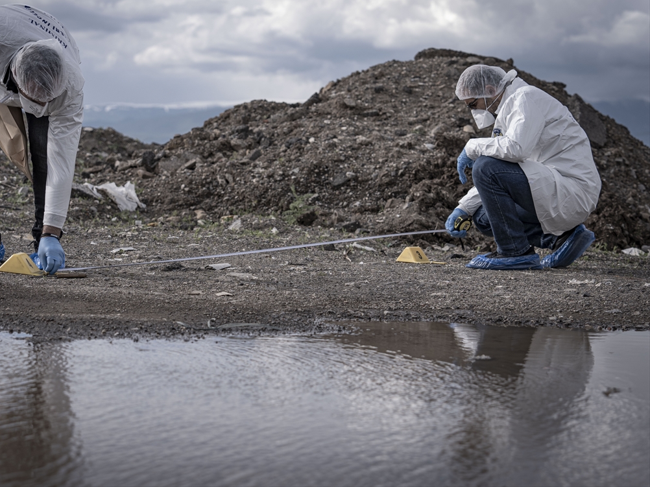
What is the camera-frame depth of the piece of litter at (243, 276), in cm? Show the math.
Opposite edges: (226, 274), (256, 277)
True span across the view ≈ 18.2 cm
Span in the image = √((256 - 226)² + (277 - 274)²) = 30 px
Focal length ≈ 650 px
Distance = focal length · true span / span in the image = 650 · 18.2 / 30 = 394.3 cm
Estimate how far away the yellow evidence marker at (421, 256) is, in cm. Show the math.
Opposite edges: (395, 260), (445, 262)
True span across the view ≈ 35.6 cm
Span in the image = √((445 - 395)² + (262 - 260)²) = 50 px
Distance = focal length · true span / span in the image = 650 · 35.6 / 50 = 462.8 cm
